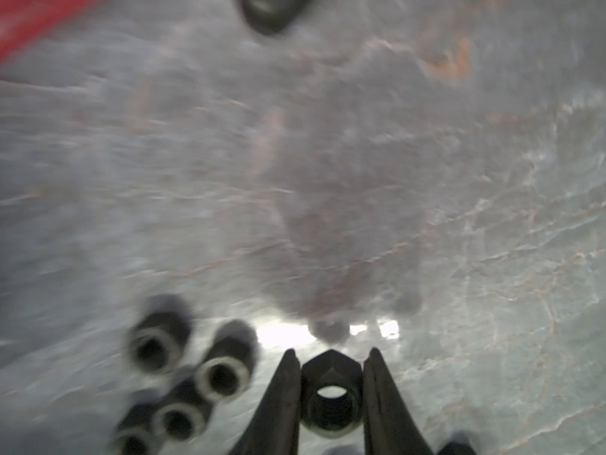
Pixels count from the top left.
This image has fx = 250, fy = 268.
<question>Looking at this photo, what's the depth of the surface at column 372, row 414?</question>
<answer>0.066 m</answer>
<question>For this image, determine the depth of the surface at column 522, row 220.</question>
<answer>0.100 m</answer>
<question>The surface at column 470, row 101 is how far from the camera?</question>
<answer>0.093 m</answer>
<question>Depth reading at the surface at column 150, row 371?</question>
<answer>0.112 m</answer>
<question>Depth of the surface at column 474, row 163 from the viewer?</question>
<answer>0.097 m</answer>
